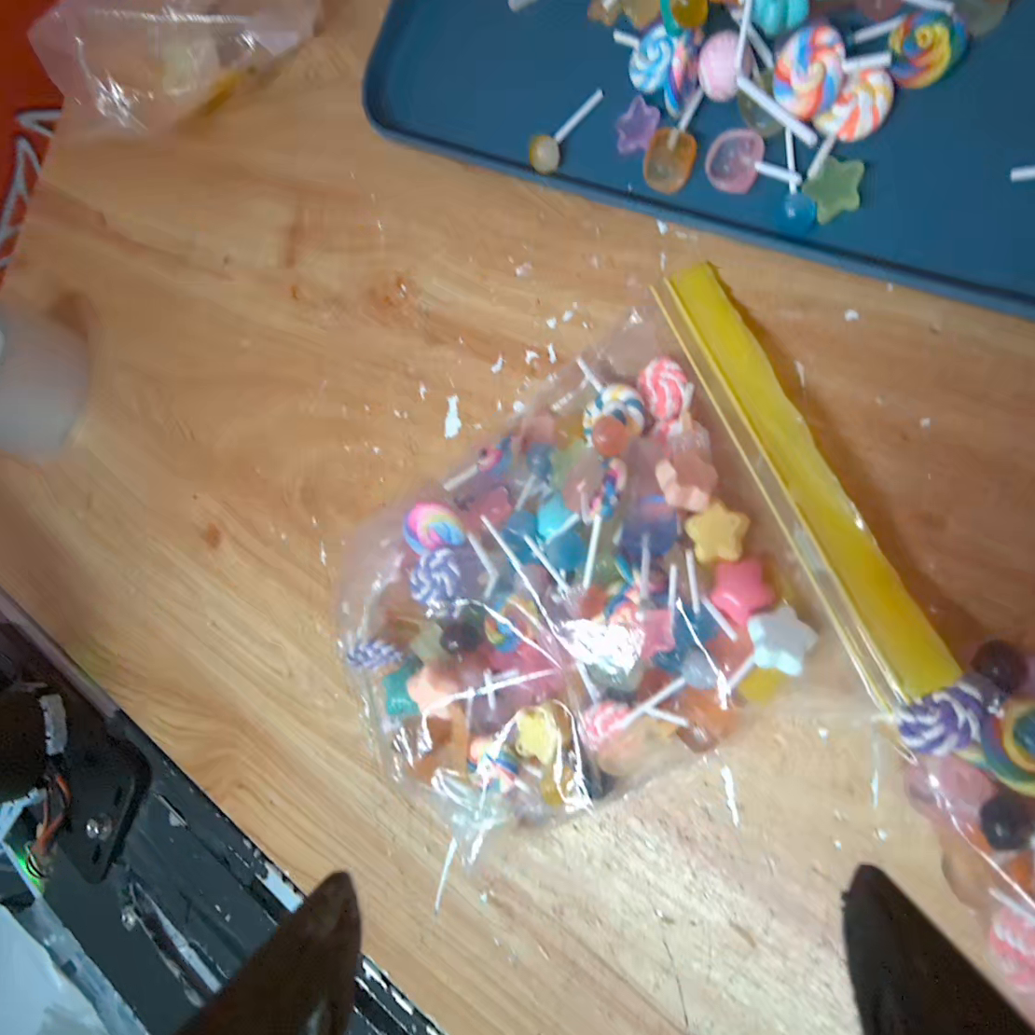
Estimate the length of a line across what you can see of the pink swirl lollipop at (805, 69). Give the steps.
Actual size ~ 2.6 cm
Edges: (774, 67), (843, 73)
Size in pixels = sqrt((843 - 774)**2 + (73 - 67)**2) = 69 px
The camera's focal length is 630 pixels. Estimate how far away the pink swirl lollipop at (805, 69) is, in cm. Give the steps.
Depth = focal length * actual size / size in pixels = 630 * 2.6 / 69 = 23.7 cm
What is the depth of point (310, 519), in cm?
33.9
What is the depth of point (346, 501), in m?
0.33
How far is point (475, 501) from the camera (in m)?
0.27
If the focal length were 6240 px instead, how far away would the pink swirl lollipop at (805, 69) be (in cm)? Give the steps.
Depth = focal length * actual size / size in pixels = 6240 * 2.6 / 69 = 235.1 cm
